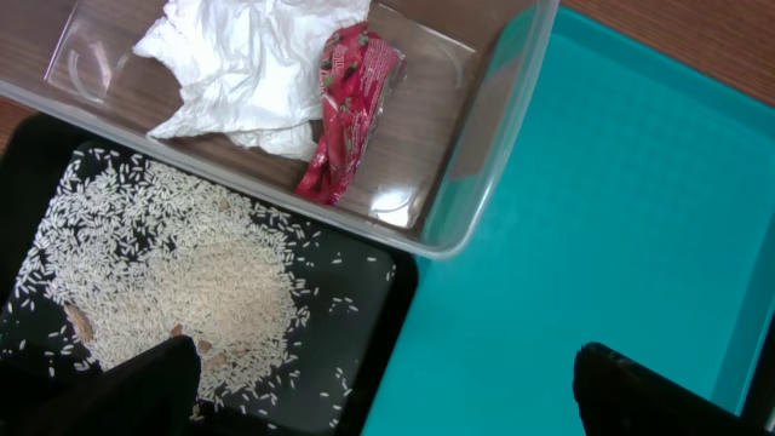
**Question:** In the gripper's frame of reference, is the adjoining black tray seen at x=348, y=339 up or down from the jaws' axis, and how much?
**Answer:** 14.2 cm down

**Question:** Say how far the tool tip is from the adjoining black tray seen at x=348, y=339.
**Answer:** 21.4 cm

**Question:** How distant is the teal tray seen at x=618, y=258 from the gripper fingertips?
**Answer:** 30.0 cm

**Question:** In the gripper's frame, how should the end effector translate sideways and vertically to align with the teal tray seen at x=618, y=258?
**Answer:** 19.1 cm right / 10.1 cm down

